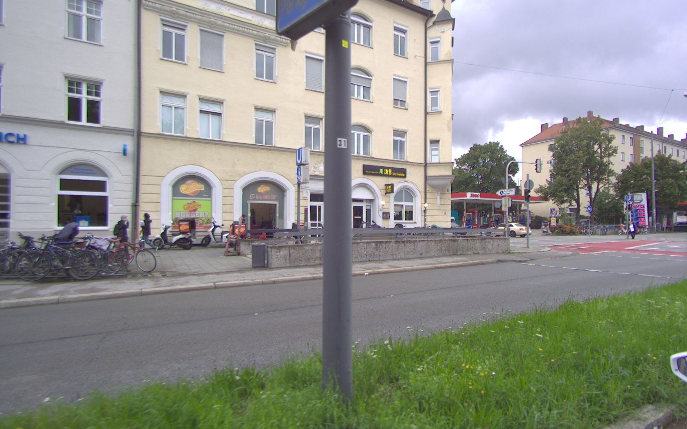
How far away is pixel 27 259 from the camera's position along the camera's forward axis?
29.0 feet

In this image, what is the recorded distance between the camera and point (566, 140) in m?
43.2

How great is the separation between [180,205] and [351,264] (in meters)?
10.6

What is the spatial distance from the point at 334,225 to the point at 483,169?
81.3 metres

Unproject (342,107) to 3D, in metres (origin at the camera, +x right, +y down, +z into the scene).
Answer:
(-0.02, -0.67, 2.26)

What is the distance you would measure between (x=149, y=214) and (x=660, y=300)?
1799cm

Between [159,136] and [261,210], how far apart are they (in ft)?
31.3

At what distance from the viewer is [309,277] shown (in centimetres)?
972

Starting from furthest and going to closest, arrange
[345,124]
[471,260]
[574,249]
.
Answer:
1. [574,249]
2. [471,260]
3. [345,124]

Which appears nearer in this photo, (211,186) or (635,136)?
(211,186)

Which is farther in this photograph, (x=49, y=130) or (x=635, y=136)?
(x=635, y=136)

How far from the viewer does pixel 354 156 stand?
2230 cm

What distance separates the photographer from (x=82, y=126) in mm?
15350

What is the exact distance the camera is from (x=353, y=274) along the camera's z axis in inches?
401

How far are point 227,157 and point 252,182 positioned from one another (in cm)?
190

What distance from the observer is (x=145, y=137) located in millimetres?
16583

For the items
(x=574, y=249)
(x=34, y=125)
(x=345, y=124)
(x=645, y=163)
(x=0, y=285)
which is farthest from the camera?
(x=645, y=163)

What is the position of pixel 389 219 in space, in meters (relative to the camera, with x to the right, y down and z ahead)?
(2.94, 0.16, 23.73)

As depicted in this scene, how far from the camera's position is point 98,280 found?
8.53 m

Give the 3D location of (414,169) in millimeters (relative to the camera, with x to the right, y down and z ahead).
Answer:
(4797, -3245, 24851)

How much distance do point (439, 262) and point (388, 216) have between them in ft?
37.4

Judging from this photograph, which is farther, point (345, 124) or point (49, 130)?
point (49, 130)

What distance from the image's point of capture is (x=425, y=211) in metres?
25.4
